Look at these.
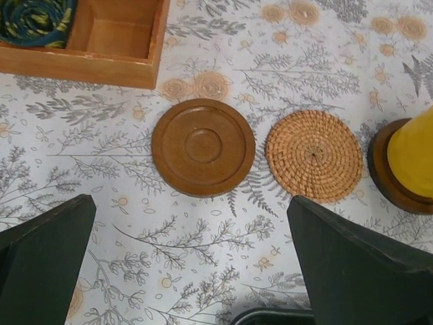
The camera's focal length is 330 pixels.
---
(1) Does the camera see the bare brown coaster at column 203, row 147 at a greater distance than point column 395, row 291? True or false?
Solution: True
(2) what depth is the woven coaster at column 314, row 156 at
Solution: 14.1 inches
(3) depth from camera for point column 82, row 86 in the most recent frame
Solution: 14.1 inches
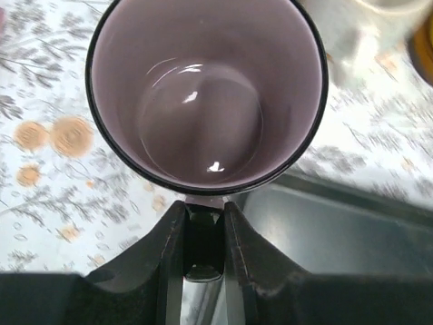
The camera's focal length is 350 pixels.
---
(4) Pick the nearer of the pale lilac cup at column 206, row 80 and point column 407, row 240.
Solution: The pale lilac cup at column 206, row 80
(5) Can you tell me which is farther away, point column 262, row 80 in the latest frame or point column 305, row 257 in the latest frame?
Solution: Point column 305, row 257 in the latest frame
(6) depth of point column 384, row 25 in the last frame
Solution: 10.1 inches
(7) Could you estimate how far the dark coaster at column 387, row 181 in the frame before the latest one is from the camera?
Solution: 13.8 inches
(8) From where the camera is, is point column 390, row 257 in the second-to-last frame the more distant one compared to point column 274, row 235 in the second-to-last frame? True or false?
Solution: False
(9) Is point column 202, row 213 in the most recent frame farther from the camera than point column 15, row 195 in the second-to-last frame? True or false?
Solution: False
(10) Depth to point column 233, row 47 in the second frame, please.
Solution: 6.4 inches
